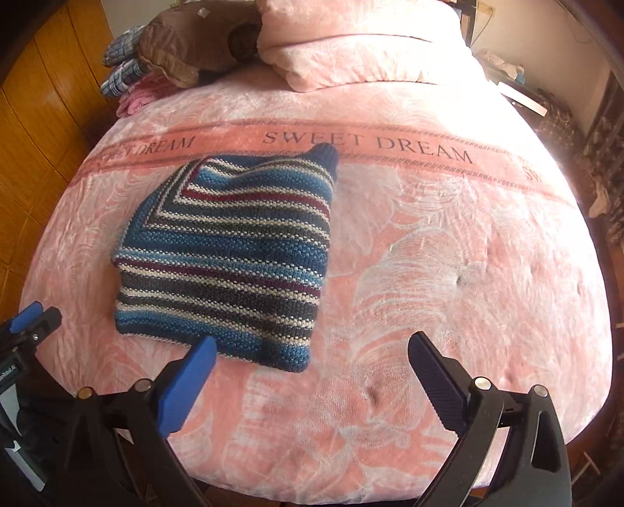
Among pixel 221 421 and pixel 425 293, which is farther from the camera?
pixel 425 293

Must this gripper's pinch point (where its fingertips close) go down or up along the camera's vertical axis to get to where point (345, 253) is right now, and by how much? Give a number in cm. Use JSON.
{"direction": "up", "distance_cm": 5.1}

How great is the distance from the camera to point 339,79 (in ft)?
1.561

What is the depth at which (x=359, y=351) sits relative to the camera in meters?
0.253

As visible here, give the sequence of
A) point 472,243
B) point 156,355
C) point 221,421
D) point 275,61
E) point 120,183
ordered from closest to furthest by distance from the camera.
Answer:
point 221,421
point 156,355
point 472,243
point 120,183
point 275,61

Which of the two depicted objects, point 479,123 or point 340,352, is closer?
point 340,352

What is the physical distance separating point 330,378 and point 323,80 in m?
0.631

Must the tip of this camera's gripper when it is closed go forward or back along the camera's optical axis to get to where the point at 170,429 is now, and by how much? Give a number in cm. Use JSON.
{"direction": "back", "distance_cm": 7.1}

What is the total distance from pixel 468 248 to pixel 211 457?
43.9 centimetres

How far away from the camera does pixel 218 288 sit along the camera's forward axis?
23.3 cm

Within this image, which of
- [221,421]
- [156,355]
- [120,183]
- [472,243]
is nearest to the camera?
[221,421]

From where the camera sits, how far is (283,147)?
1.300 feet

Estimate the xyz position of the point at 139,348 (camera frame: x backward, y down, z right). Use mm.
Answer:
(-258, 118, -246)

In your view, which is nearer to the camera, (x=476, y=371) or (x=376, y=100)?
(x=476, y=371)

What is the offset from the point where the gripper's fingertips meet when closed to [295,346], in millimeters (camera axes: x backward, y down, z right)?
(-80, 38, -17)

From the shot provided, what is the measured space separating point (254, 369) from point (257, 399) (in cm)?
3.5

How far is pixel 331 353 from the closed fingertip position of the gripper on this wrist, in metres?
0.141

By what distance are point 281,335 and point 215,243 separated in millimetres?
123

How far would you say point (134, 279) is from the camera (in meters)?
0.217

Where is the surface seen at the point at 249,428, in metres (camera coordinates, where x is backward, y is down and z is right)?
(-0.218, 0.184, -0.072)

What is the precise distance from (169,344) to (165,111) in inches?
27.90

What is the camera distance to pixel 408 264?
0.291m

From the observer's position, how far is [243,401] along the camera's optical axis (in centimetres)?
23.3

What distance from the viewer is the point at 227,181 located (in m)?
0.294

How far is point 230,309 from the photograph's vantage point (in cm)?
23.0

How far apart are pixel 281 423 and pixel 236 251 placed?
0.195 m

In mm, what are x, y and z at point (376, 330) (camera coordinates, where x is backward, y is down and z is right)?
(-261, 75, 74)
